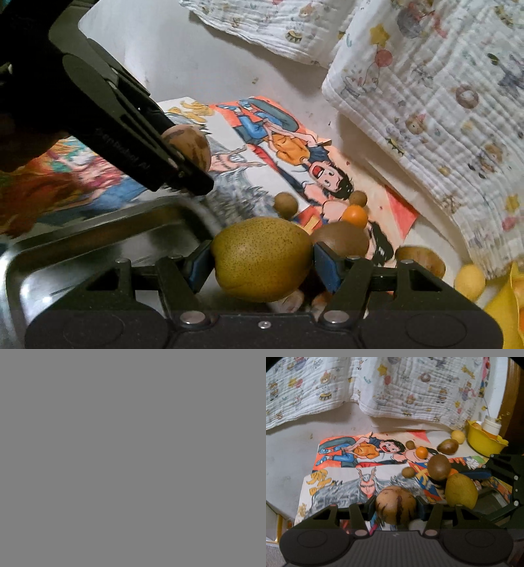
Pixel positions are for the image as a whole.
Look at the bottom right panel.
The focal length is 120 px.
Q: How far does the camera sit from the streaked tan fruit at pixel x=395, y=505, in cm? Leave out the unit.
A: 12.3
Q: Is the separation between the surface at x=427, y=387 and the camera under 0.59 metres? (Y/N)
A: Y
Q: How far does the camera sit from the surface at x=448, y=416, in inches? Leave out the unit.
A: 15.1
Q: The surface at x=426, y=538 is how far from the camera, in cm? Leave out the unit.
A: 5.3
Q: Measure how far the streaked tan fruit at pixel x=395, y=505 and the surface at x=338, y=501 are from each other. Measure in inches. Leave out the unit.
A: 4.8
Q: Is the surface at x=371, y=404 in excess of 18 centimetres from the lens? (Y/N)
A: Y
